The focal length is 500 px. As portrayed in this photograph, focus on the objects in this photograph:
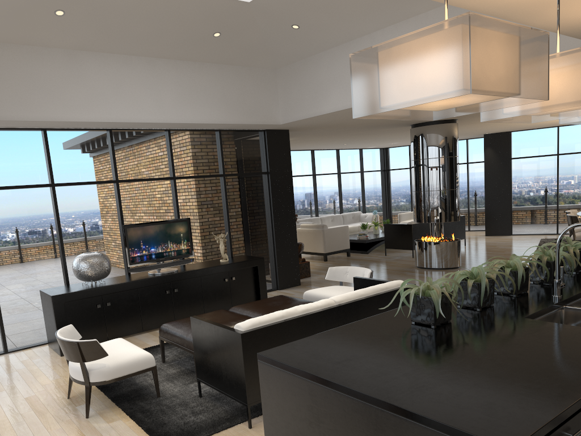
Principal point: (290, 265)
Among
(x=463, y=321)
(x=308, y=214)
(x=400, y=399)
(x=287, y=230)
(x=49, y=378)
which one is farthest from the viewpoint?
(x=308, y=214)

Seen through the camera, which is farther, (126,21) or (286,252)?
(286,252)

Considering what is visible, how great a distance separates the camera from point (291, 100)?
7.51 metres

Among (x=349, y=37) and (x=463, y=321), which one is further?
(x=349, y=37)

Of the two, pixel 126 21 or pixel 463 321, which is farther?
pixel 126 21

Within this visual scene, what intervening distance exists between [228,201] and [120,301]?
8.33ft

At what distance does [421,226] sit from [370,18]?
6.02 m

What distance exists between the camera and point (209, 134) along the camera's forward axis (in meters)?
7.79

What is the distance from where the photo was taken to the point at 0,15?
5013 millimetres

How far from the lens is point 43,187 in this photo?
635 cm

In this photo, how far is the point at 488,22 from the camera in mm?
1676

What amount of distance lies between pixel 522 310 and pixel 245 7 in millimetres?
5002

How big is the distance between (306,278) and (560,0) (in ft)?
23.2

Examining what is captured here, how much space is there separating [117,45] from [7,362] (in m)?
3.99

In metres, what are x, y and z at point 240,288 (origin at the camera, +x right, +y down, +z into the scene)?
(-0.75, 0.34, 7.53)

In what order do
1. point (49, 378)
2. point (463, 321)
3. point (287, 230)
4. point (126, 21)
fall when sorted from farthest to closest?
point (287, 230) > point (126, 21) > point (49, 378) > point (463, 321)

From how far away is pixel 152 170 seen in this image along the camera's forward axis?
7271mm

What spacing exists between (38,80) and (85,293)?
8.20ft

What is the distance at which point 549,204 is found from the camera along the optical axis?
1298 cm

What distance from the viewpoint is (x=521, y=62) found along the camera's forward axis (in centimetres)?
182

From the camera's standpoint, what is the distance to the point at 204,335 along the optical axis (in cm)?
414

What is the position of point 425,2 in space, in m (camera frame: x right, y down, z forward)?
(1.44, -2.81, 5.34)

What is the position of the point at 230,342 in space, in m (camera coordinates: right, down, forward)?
(-0.46, 0.58, 3.82)
